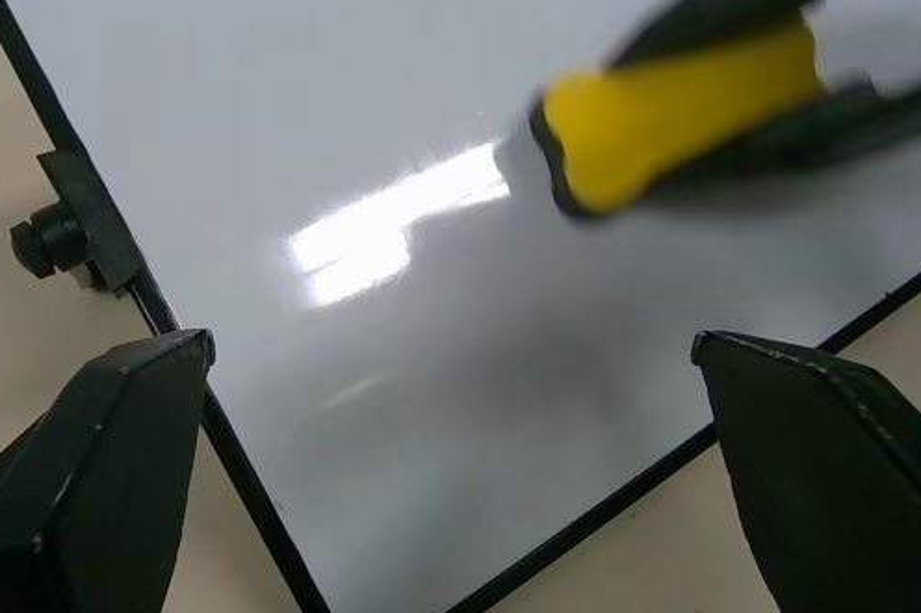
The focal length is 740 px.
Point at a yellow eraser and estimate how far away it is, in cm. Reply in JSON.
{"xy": [617, 127], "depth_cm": 16.4}
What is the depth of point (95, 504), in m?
0.066
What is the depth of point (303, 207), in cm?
16.2
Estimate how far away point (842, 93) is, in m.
0.165
